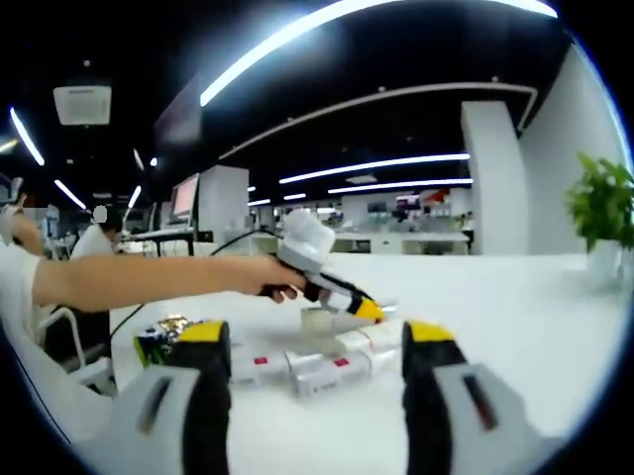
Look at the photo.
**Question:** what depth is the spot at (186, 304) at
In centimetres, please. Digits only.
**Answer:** 41.0

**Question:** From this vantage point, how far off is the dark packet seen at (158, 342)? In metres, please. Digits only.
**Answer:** 0.219

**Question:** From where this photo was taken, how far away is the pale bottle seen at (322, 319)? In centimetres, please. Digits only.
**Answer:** 29.1

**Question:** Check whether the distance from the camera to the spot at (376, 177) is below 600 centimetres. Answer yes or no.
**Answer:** Yes

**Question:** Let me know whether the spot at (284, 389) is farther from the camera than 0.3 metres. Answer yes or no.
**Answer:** No

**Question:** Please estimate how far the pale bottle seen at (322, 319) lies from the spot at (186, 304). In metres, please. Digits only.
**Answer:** 0.344

